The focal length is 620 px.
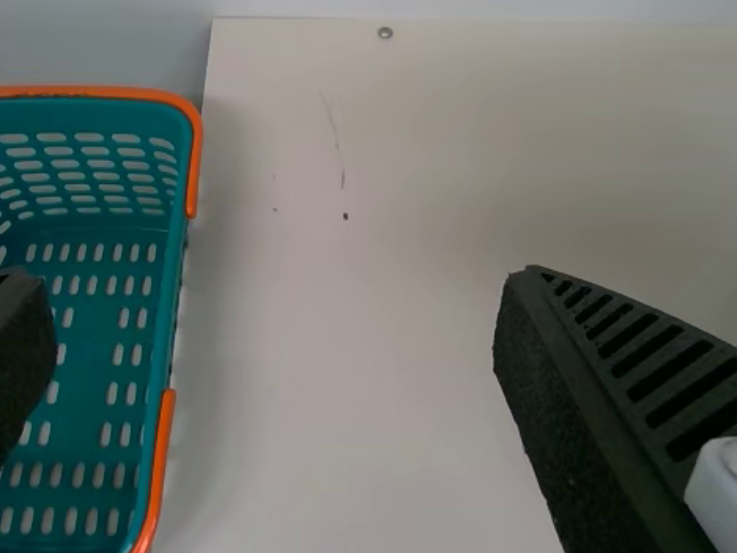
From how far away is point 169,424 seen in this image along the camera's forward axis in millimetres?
357

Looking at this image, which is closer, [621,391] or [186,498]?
[621,391]

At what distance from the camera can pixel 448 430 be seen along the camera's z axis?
443 millimetres

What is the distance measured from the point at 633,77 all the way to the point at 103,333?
0.54m

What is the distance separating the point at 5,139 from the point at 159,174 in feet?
0.41

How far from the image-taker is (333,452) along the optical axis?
0.43 metres

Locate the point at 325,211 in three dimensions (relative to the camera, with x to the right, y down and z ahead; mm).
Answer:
(-36, -54, 504)

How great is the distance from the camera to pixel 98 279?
546 mm

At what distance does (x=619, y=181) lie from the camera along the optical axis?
53.9 centimetres

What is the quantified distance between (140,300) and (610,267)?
0.40m

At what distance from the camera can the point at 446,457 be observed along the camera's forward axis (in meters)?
0.43

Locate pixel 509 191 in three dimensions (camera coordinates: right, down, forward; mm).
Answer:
(118, -73, 527)

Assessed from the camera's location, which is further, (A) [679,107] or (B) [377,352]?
(A) [679,107]

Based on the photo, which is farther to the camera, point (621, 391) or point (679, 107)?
point (679, 107)

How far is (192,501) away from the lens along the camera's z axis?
408 millimetres

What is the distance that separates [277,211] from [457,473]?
0.784ft

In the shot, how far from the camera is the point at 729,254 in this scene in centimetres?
51.9

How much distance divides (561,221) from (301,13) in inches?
12.45

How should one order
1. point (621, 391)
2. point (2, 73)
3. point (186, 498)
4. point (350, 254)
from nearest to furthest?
point (621, 391) → point (186, 498) → point (350, 254) → point (2, 73)

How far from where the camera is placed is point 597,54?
598 mm

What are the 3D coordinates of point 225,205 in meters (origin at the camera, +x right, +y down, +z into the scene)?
(-0.118, -0.059, 0.499)

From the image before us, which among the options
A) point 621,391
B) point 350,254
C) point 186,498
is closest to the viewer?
point 621,391

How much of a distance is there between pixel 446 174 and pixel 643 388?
0.45 meters
